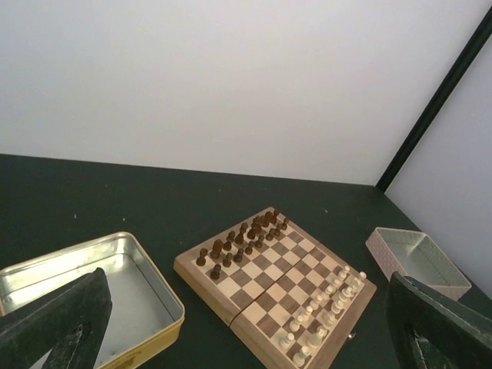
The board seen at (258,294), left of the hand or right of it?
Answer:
right
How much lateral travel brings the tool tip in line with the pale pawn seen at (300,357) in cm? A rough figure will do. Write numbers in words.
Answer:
seven centimetres to the right
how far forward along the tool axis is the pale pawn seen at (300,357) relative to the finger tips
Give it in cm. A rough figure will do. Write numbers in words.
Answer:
twenty-one centimetres
